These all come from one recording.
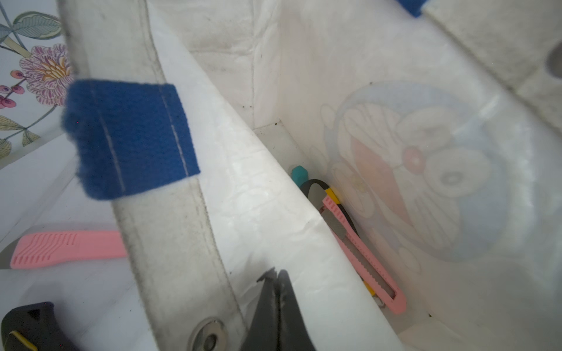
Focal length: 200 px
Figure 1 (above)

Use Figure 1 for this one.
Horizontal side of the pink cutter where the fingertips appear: left
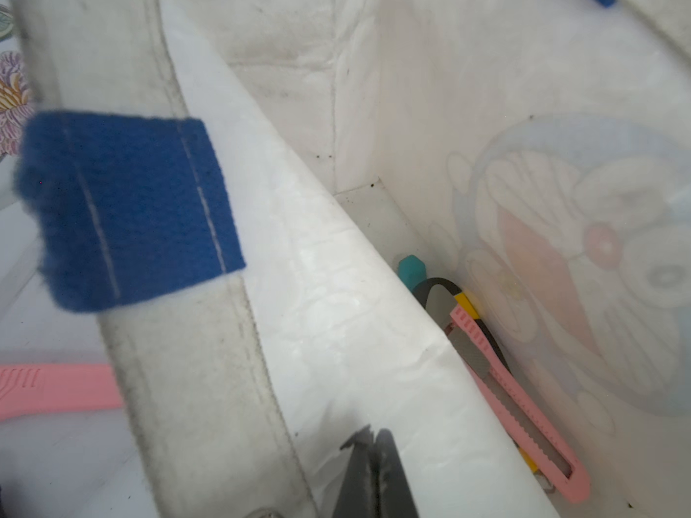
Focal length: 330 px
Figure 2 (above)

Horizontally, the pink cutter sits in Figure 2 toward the right.
